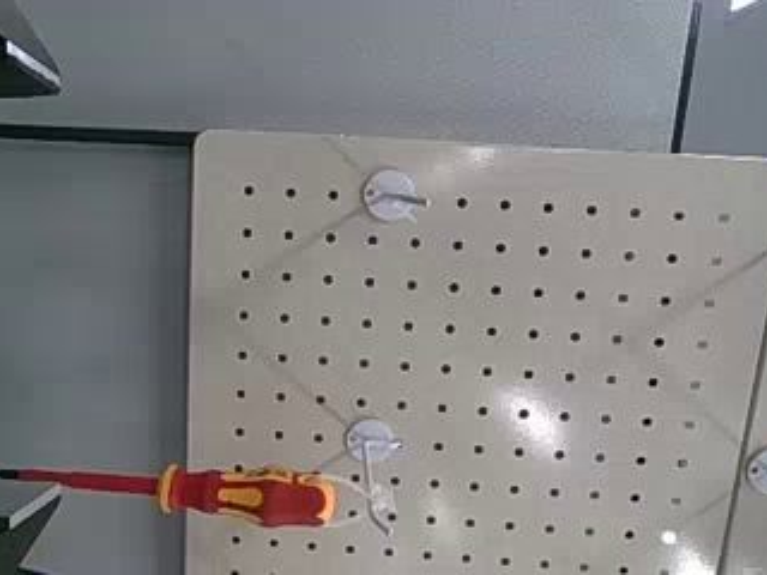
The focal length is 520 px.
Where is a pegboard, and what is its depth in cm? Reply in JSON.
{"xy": [533, 324], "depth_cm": 35.9}
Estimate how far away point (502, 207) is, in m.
0.348
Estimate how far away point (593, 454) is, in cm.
37.1
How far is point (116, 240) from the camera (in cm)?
39.7
